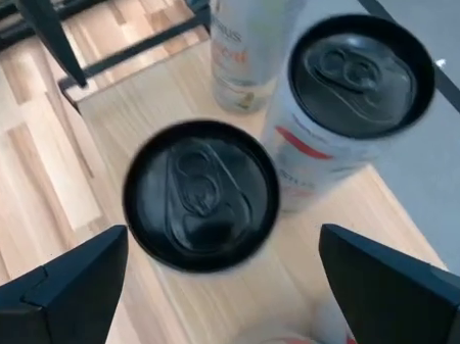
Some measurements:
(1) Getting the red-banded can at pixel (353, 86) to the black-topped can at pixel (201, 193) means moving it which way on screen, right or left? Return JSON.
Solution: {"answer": "left"}
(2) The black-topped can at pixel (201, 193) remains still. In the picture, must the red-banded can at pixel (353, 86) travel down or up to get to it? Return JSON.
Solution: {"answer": "down"}
